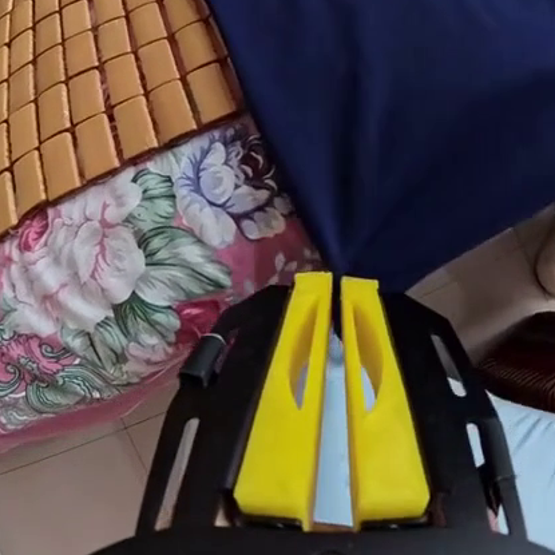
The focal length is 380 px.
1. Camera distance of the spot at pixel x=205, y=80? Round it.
20cm
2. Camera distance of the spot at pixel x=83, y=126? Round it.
21cm
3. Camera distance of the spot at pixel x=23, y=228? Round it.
21cm
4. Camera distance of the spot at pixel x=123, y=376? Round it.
23cm
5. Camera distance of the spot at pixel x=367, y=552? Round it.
5cm
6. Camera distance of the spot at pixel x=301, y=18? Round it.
20cm
